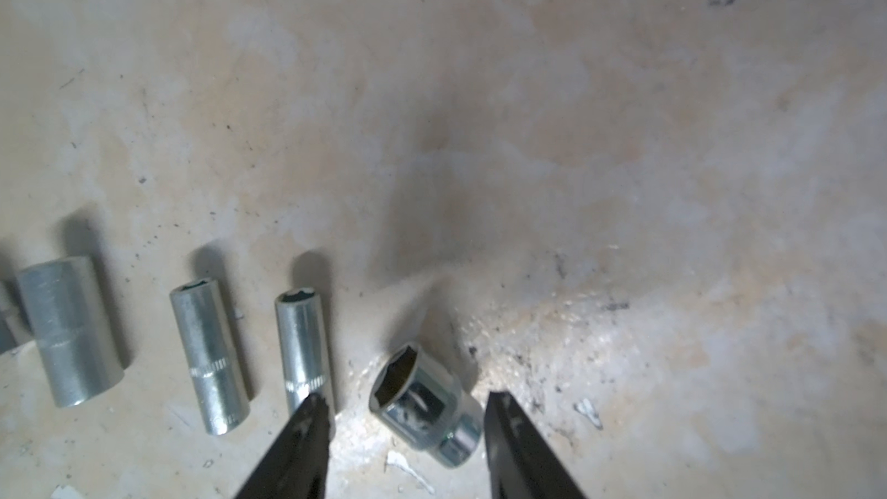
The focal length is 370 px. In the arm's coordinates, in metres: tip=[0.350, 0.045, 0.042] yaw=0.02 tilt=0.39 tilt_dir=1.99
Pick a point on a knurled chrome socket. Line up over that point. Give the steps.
Knurled chrome socket: pixel (422, 404)
Where the gripper would land: (403, 385)
Gap right in the image ≈ 0.006 m
Gap up in the image ≈ -0.004 m
Image right, in the arm's axes = (cos(yaw), sin(yaw)) = (cos(0.02), sin(0.02)) = (1.000, 0.020)
Image up, in the arm's axes = (-sin(yaw), cos(yaw)) = (-0.020, 1.000)
Move = gap right × image right + gap up × image up = 0.006 × (1.000, 0.020) + (-0.004) × (-0.020, 1.000) = (0.006, -0.004) m
Target = tip + move = (0.350, 0.045) + (0.006, -0.004) = (0.356, 0.041) m
Length of the move = √(0.006² + (-0.004)²) = 0.007 m
Lined up to begin with (within 0.02 m)? 0.007 < 0.02, so yes
